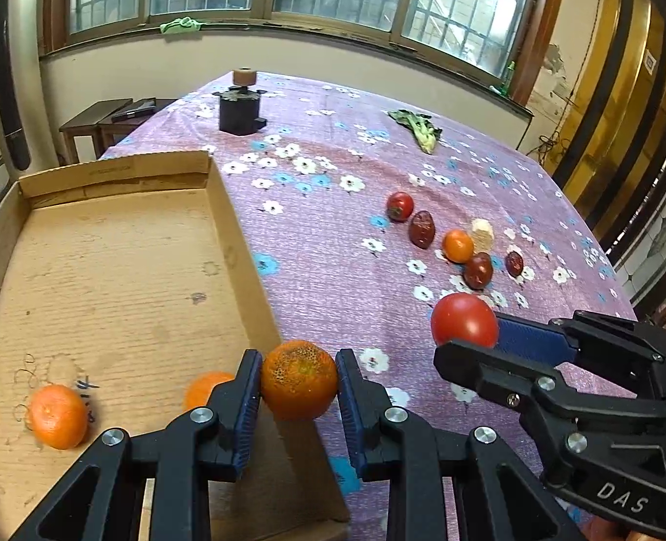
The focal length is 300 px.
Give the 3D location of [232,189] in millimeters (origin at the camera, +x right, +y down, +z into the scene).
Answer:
(-98, -81, 280)

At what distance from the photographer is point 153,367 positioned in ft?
0.463

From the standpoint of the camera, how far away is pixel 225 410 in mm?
78

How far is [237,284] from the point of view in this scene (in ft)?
0.637

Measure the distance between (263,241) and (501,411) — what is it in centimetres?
23.4

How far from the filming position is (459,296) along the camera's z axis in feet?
0.406

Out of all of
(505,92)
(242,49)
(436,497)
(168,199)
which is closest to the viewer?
(436,497)

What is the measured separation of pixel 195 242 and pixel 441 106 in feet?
4.655

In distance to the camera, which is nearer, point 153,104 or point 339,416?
point 339,416

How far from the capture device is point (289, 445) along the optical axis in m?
0.140

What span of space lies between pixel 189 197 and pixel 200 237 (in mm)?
58

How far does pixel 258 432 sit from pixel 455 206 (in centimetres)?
31.4

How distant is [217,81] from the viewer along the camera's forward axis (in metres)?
0.528

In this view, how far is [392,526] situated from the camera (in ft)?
0.154

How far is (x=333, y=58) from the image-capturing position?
1103 mm

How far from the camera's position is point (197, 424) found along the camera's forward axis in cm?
6.8

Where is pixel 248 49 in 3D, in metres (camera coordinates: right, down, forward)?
(-0.342, -1.006, 1.049)

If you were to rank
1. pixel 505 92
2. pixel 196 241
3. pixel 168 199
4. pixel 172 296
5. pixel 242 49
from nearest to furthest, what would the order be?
pixel 172 296 → pixel 196 241 → pixel 168 199 → pixel 242 49 → pixel 505 92

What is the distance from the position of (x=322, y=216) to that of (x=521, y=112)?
1517mm

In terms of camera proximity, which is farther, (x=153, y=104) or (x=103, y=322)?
(x=153, y=104)

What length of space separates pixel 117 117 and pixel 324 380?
142.8 centimetres

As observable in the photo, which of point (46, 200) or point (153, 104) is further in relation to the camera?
point (153, 104)

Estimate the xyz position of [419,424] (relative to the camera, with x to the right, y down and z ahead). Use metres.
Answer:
(0.025, 0.043, 0.074)
